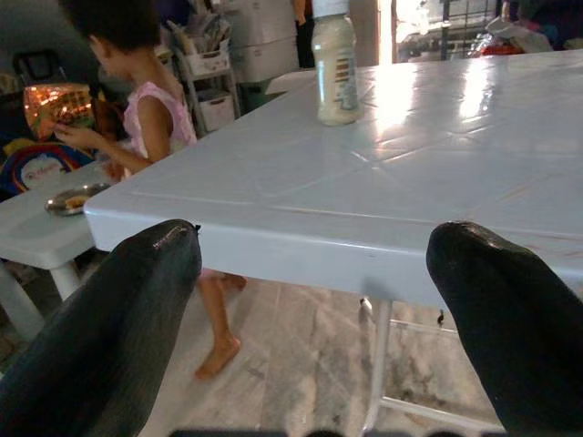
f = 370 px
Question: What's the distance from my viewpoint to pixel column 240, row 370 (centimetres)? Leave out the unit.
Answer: 106.3

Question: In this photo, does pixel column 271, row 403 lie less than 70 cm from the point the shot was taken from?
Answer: Nope

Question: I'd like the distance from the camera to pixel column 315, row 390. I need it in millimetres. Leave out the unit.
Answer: 977

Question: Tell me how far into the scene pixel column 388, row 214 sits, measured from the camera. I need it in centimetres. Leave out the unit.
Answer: 25.4

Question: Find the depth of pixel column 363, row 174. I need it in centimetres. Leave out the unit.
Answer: 32.4

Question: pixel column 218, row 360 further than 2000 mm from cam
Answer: Nope

